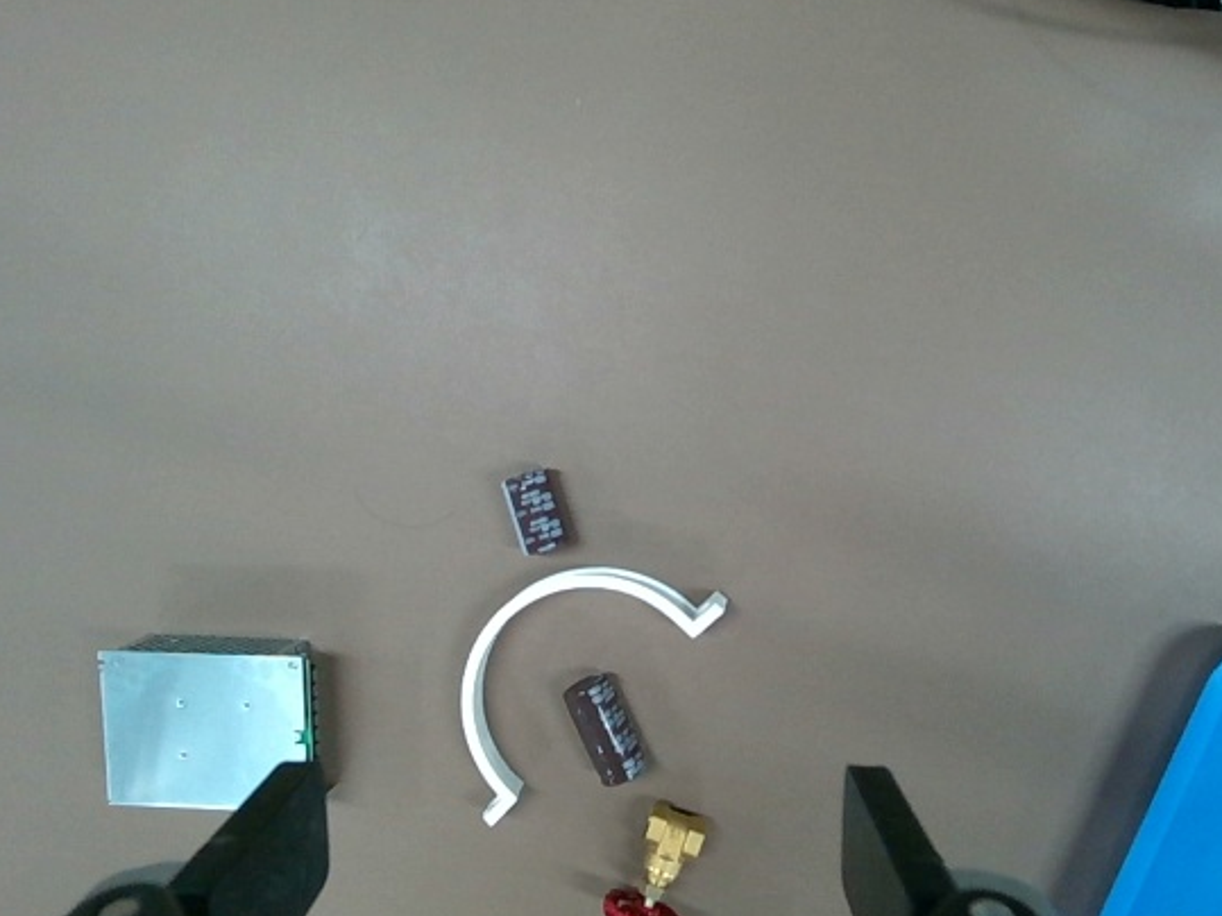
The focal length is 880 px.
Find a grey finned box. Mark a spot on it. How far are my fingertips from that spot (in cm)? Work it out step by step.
Where the fingertips would meet: at (584, 813), depth ≈ 16.4 cm
Grey finned box: at (207, 715), depth ≈ 52.9 cm
Forward = object depth - fingertip depth = 52.9 - 16.4 = 36.5 cm
Right of the fingertips ≈ -25.2 cm
Down from the fingertips ≈ 8.0 cm
Distance = √(forward² + right² + down²) = √(36.5² + (-25.2)² + 8.0²) = 45.1 cm
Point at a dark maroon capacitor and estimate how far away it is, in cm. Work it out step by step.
Pixel: (595, 699)
Opposite edges: (584, 678), (630, 782)
Apparent size = √((630 - 584)² + (782 - 678)²) = 114 px
True size ≈ 6.7 cm
Depth = focal length · true size / apparent size = 880 · 6.7 / 114 = 51.7 cm
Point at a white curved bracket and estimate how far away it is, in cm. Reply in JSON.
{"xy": [640, 586], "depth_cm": 51.6}
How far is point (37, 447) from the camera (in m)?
0.56
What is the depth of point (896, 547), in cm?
52.5
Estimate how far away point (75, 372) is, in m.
0.55
